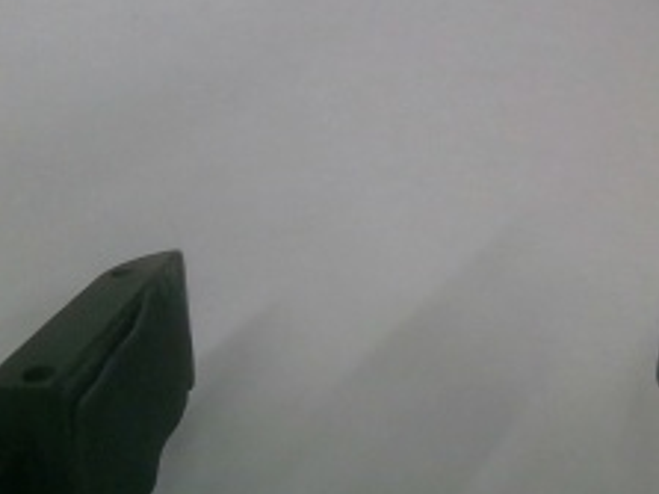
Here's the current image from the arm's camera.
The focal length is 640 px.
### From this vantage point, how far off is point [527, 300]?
It's 5.3 in away.

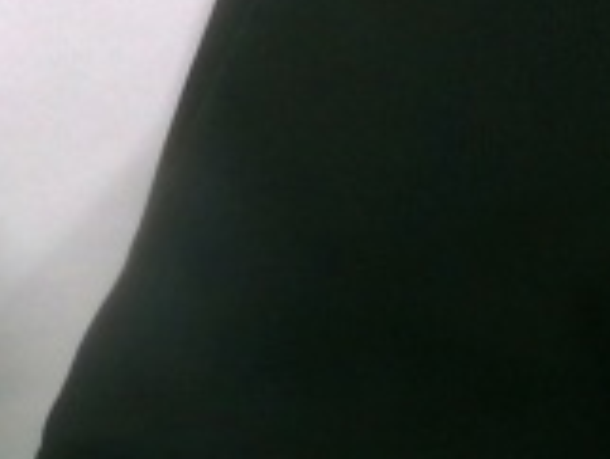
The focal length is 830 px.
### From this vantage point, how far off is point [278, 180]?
It's 3.8 in away.

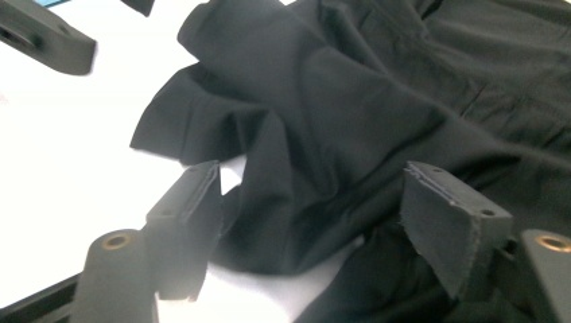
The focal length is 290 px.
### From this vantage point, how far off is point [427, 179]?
It's 3.3 in away.

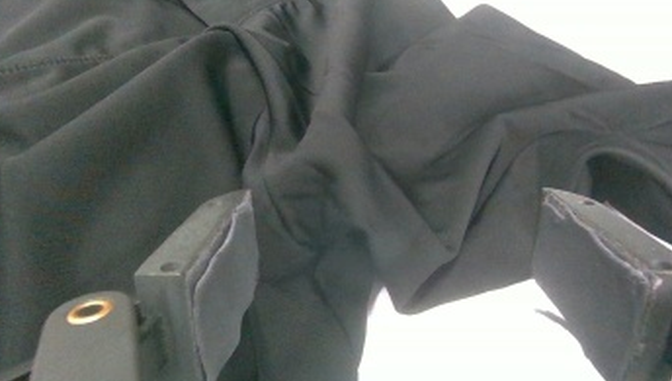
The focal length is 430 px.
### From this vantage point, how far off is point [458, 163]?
It's 7.1 in away.

